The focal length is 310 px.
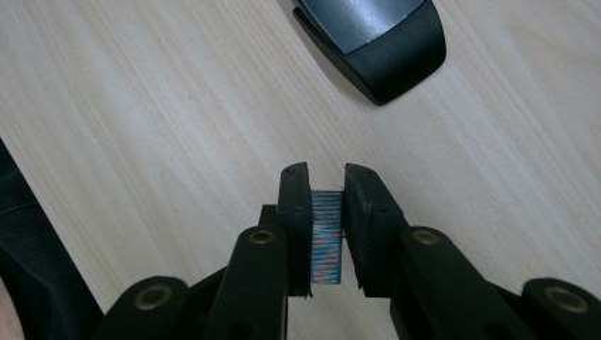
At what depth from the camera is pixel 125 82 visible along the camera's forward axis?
0.520ft

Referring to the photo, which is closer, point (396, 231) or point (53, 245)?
point (396, 231)

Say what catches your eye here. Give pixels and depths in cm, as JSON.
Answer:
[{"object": "staple strip", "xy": [326, 234], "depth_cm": 9.5}]

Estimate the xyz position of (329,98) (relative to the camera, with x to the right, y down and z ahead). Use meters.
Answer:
(0.014, -0.034, 0.149)

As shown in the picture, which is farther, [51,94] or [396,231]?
[51,94]

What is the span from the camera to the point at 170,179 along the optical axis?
0.154m

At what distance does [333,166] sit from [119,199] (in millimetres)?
109

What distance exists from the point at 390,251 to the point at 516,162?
0.343 ft

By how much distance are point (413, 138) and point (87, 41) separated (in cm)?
17.5

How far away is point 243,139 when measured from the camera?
152mm

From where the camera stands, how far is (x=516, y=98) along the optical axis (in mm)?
142

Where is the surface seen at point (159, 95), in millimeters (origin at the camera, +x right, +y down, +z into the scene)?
(-72, -38, 157)

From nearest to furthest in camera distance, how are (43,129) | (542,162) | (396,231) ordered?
1. (396,231)
2. (542,162)
3. (43,129)

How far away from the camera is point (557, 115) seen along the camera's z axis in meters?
0.140

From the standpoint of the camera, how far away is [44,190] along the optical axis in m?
0.159

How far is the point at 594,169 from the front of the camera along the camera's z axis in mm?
138

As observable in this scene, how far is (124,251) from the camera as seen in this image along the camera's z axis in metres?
0.154

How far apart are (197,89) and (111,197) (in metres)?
0.070
